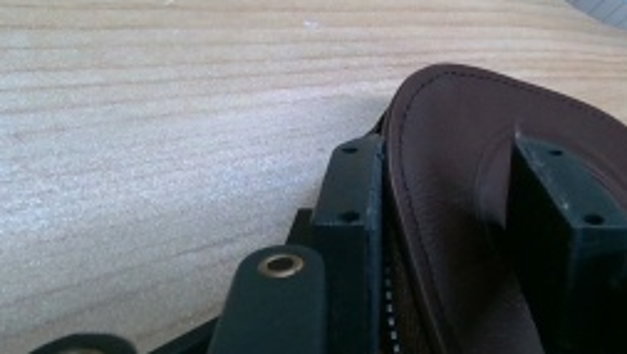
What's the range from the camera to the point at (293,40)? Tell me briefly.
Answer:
Around 14.7 centimetres.
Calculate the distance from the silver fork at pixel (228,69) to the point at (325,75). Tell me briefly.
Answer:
This photo doesn't show any silver fork.
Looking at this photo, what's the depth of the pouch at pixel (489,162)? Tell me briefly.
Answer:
The depth is 11.6 centimetres.
